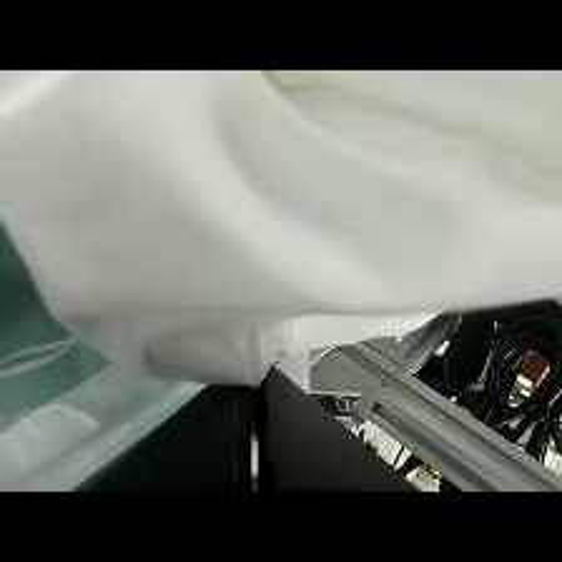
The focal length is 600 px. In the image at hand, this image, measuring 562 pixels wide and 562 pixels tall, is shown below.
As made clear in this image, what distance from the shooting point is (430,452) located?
0.250 metres

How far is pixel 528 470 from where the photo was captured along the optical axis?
0.241 metres

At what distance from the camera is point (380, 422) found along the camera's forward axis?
0.260 metres

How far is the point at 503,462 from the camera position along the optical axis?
24.0 centimetres

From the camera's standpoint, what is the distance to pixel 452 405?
25.6 centimetres

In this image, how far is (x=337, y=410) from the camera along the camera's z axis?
0.258 m

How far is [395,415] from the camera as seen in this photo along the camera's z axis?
10.05 inches

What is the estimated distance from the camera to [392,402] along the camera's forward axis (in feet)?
0.832
